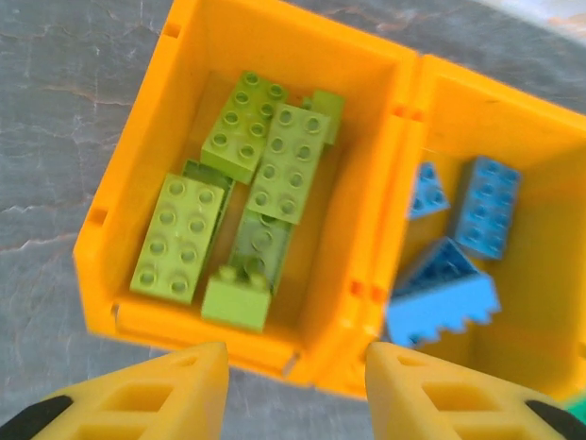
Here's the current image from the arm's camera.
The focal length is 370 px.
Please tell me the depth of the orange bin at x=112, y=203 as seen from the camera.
15.1 cm
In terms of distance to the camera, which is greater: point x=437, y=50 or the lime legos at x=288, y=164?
Point x=437, y=50
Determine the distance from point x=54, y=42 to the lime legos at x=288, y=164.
17.1 cm
